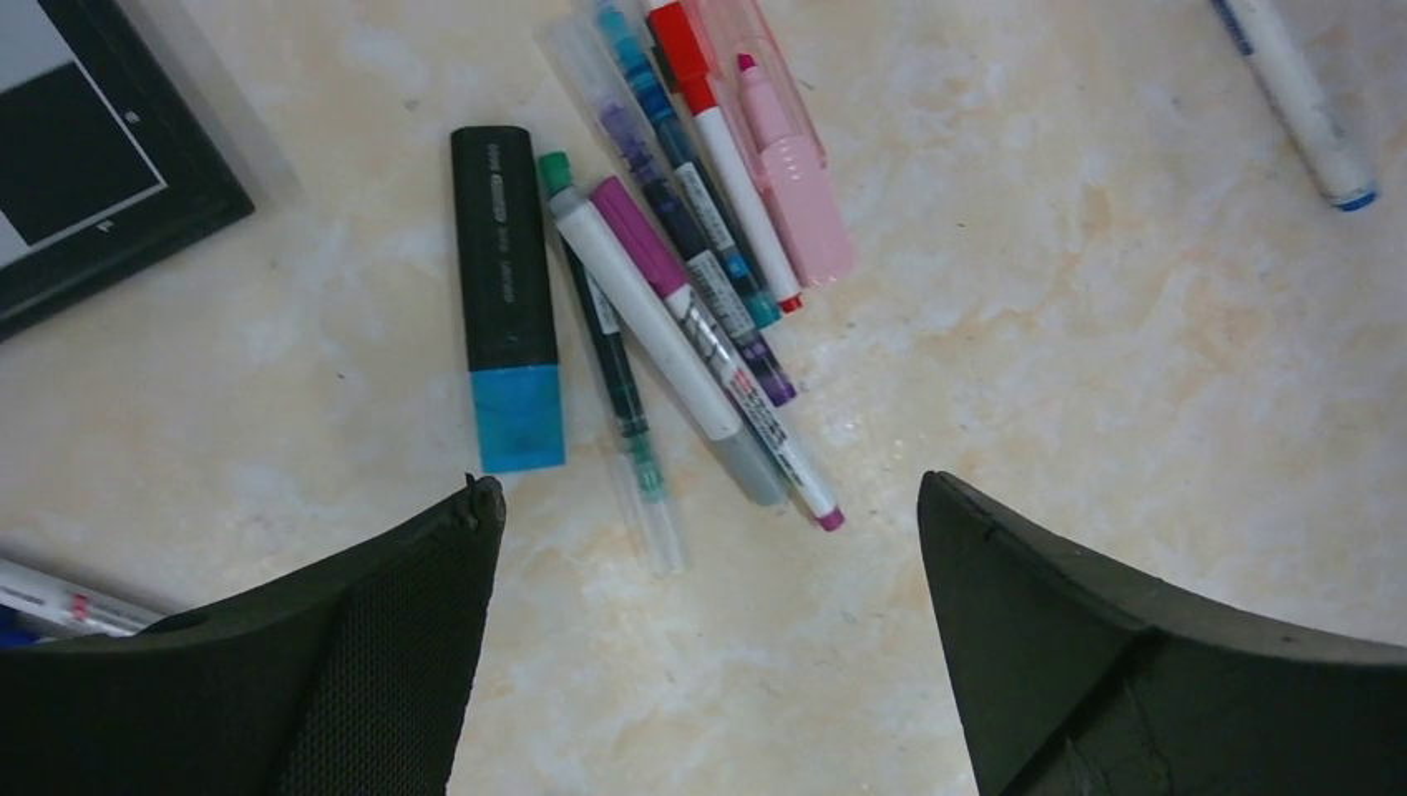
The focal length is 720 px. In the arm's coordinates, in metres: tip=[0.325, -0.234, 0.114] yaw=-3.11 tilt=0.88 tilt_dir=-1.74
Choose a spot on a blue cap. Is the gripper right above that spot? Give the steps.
Blue cap: pixel (515, 390)
Where the gripper would land: (651, 453)
Gap right in the picture ≈ -0.043 m
Gap up in the picture ≈ 0.020 m
Picture right, in the arm's axes = (cos(yaw), sin(yaw)) = (cos(-3.11), sin(-3.11)) = (-1.000, -0.032)
Picture up, in the arm's axes = (-sin(yaw), cos(yaw)) = (0.032, -1.000)
Move = gap right * picture right + gap up * picture up = -0.043 * (-1.000, -0.032) + 0.020 * (0.032, -1.000) = (0.044, -0.019) m
New position = tip + move = (0.325, -0.234) + (0.044, -0.019) = (0.369, -0.253) m
Distance to move = sqrt(0.044^2 + (-0.019)^2) = 0.048 m
Lined up (within 0.02 m)? 0.048 >= 0.02, so no
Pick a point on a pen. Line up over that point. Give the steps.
Pen: pixel (657, 264)
Where the gripper would land: (651, 453)
Gap right in the picture ≈ 0.001 m
Gap up in the picture ≈ 0.061 m
Picture right, in the arm's axes = (cos(yaw), sin(yaw)) = (cos(-3.11), sin(-3.11)) = (-1.000, -0.032)
Picture up, in the arm's axes = (-sin(yaw), cos(yaw)) = (0.032, -1.000)
Move = gap right * picture right + gap up * picture up = 0.001 * (-1.000, -0.032) + 0.061 * (0.032, -1.000) = (0.001, -0.061) m
New position = tip + move = (0.325, -0.234) + (0.001, -0.061) = (0.326, -0.295) m
Distance to move = sqrt(0.001^2 + (-0.061)^2) = 0.061 m
Lined up before moving (within 0.02 m)? 0.061 >= 0.02, so no
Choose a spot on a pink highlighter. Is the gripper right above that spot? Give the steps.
Pink highlighter: pixel (774, 131)
Where the gripper would land: (651, 453)
Gap right in the picture ≈ 0.038 m
Gap up in the picture ≈ 0.106 m
Picture right, in the arm's axes = (cos(yaw), sin(yaw)) = (cos(-3.11), sin(-3.11)) = (-1.000, -0.032)
Picture up, in the arm's axes = (-sin(yaw), cos(yaw)) = (0.032, -1.000)
Move = gap right * picture right + gap up * picture up = 0.038 * (-1.000, -0.032) + 0.106 * (0.032, -1.000) = (-0.035, -0.107) m
New position = tip + move = (0.325, -0.234) + (-0.035, -0.107) = (0.290, -0.341) m
Distance to move = sqrt((-0.035)^2 + (-0.107)^2) = 0.113 m
Lined up (within 0.02 m)? 0.113 >= 0.02, so no
